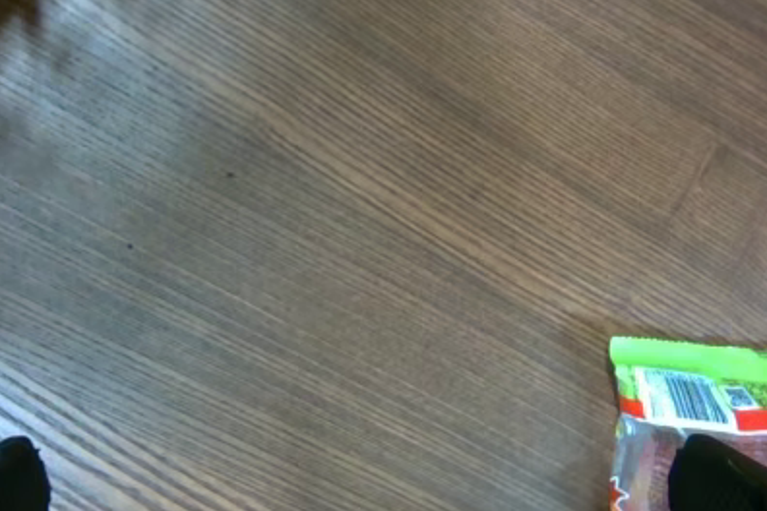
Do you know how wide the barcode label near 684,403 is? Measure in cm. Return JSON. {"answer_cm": 2.0}
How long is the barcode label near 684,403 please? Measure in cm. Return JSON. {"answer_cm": 3.6}
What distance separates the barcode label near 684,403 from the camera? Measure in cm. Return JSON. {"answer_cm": 25.4}
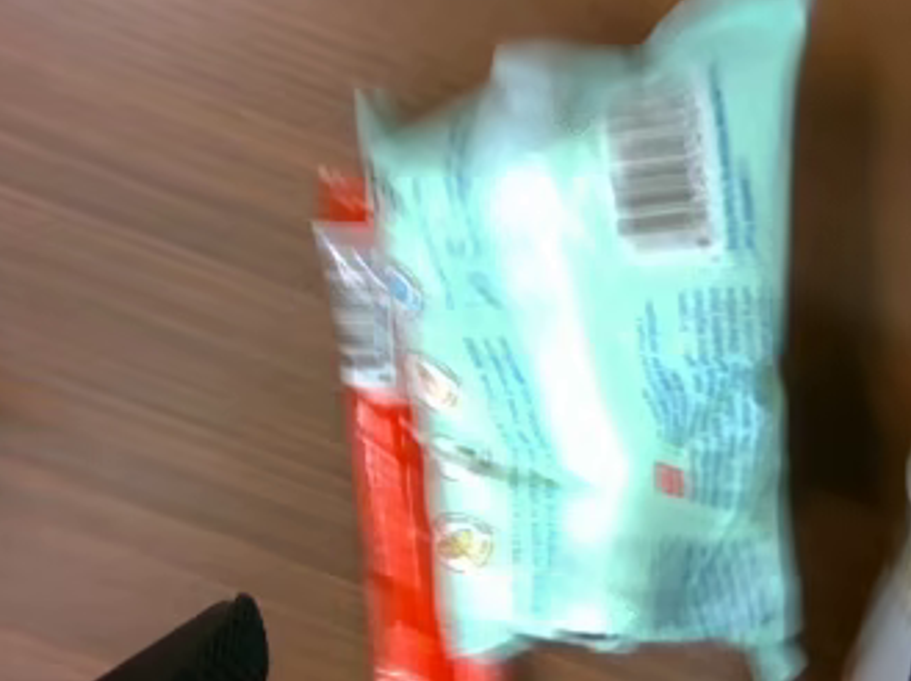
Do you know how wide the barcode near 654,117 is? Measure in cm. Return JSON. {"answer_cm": 1.4}
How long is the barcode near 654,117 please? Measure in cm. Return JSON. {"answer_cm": 2.5}
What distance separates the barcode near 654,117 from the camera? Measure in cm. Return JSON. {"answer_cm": 13.2}
